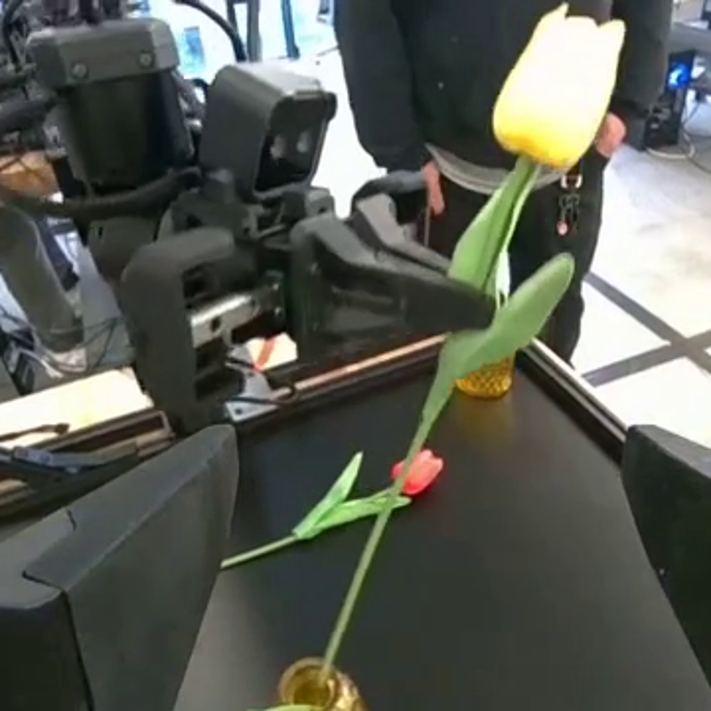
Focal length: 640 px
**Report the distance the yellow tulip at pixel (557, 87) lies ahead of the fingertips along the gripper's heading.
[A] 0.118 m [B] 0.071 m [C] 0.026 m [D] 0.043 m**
A

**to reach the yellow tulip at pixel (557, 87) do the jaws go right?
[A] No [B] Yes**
B

